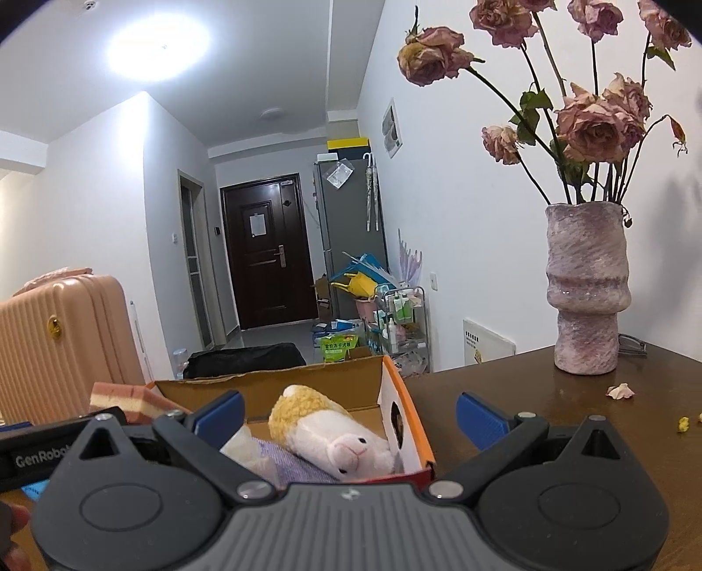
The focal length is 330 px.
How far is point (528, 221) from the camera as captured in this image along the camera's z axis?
31.65 inches

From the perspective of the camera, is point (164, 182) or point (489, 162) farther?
point (164, 182)

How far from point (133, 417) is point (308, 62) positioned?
3.098 meters

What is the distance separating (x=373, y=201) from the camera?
278.8 centimetres

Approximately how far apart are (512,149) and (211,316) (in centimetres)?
377.6

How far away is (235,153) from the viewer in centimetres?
399.5

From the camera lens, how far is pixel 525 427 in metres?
0.079

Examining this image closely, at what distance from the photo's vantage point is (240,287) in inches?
177.49

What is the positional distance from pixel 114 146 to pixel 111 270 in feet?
3.685

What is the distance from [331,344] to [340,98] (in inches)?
98.73

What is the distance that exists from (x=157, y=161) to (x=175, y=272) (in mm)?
1080

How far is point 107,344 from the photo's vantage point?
356 mm

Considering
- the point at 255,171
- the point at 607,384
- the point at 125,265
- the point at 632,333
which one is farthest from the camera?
the point at 255,171

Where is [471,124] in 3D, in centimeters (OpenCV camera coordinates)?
(42.8, -68.6, 96.9)

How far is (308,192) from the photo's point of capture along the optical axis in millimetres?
4329

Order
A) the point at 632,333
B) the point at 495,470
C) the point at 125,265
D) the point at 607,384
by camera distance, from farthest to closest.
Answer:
the point at 125,265
the point at 632,333
the point at 607,384
the point at 495,470

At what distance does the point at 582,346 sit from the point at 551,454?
0.396 metres

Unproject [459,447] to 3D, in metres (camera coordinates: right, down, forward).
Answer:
(0.107, 0.130, 0.296)

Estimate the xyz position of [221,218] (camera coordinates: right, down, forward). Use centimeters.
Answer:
(-187.3, -140.6, 425.6)

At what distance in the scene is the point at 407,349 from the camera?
6.565ft

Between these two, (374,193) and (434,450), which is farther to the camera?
(374,193)

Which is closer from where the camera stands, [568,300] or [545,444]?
[545,444]

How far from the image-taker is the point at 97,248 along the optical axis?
7.016 ft
